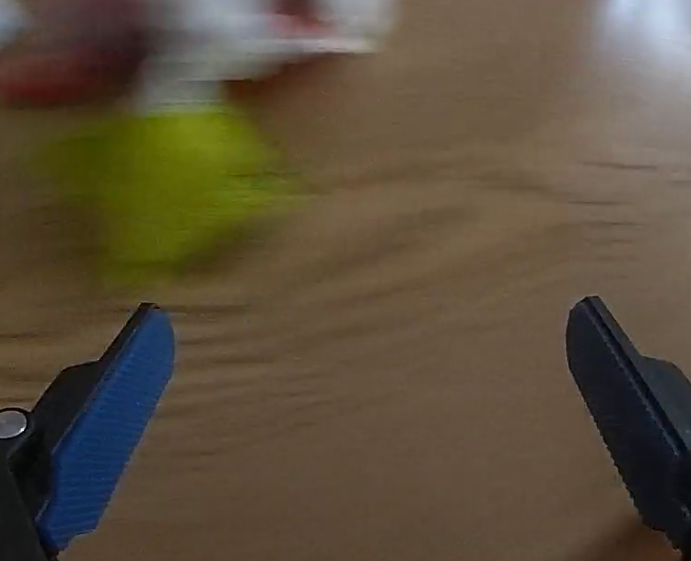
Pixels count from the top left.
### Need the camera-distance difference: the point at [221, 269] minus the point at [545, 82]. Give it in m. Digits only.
-0.073

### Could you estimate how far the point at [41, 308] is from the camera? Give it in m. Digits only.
0.213

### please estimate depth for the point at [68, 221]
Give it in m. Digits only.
0.233

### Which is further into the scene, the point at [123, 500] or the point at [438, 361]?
point at [438, 361]

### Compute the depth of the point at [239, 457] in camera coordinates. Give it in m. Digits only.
0.195

